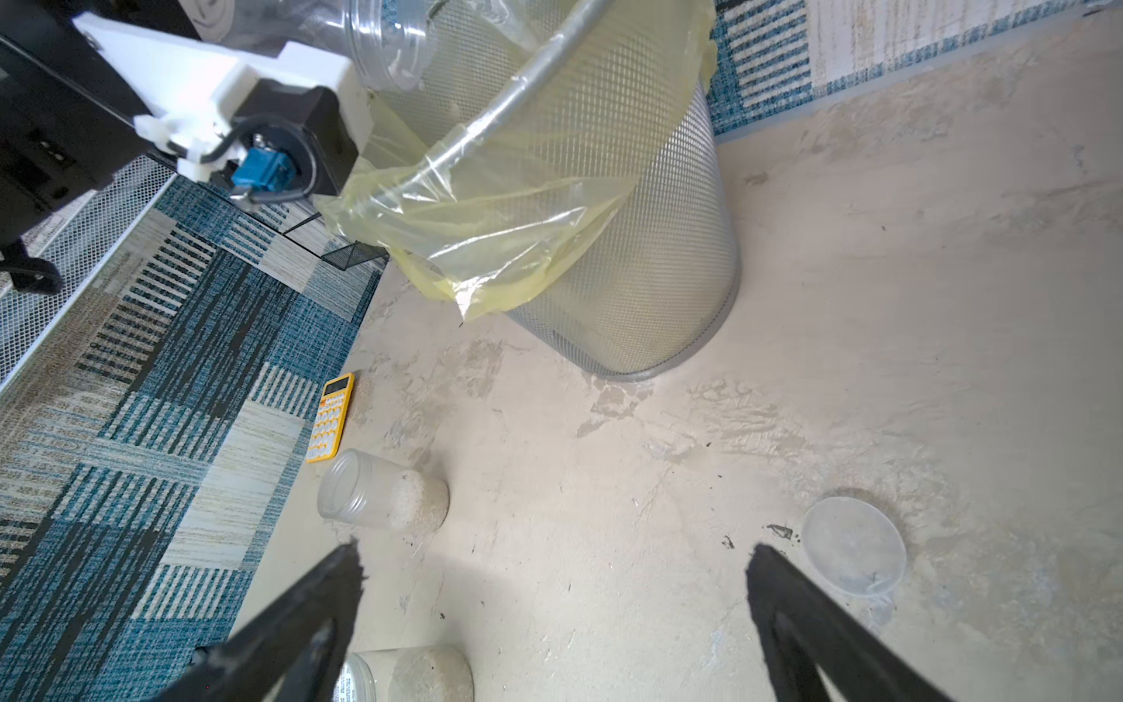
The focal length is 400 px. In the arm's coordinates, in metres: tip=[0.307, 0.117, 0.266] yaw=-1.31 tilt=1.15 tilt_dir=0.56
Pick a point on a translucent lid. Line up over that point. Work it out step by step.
Translucent lid: pixel (851, 539)
Where the gripper would land: (759, 615)
Gap right in the image ≈ 0.068 m
Gap up in the image ≈ 0.039 m
Image right, in the arm's axes = (cos(yaw), sin(yaw)) = (cos(-1.31), sin(-1.31)) = (0.258, -0.966)
Image up, in the arm's axes = (-sin(yaw), cos(yaw)) = (0.966, 0.258)
Move = gap right · image right + gap up · image up = 0.068 · (0.258, -0.966) + 0.039 · (0.966, 0.258) = (0.055, -0.056) m
Target = tip + move = (0.307, 0.117) + (0.055, -0.056) = (0.362, 0.061) m
Length of the move = √(0.055² + (-0.056)²) = 0.078 m
Lined up before moving (within 0.02 m)? 0.078 ≥ 0.02, so no
